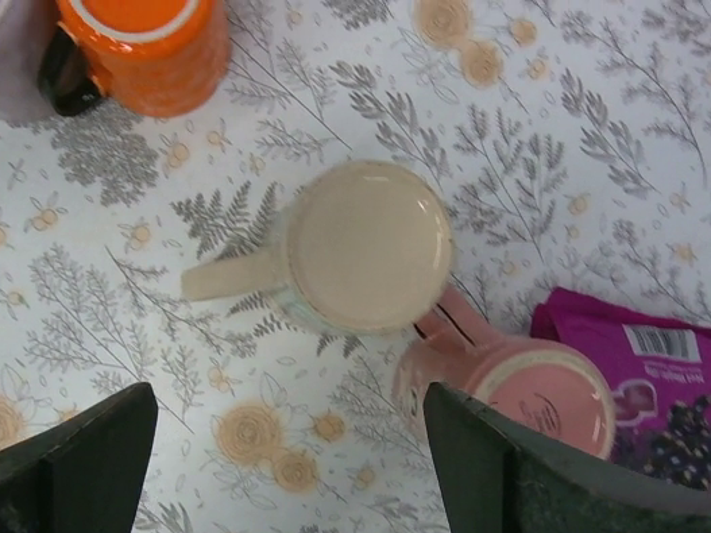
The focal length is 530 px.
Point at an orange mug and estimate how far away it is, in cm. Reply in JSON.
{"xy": [157, 54], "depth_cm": 26.6}
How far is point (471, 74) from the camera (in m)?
0.362
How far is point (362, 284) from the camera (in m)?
0.226
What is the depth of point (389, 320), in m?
0.228
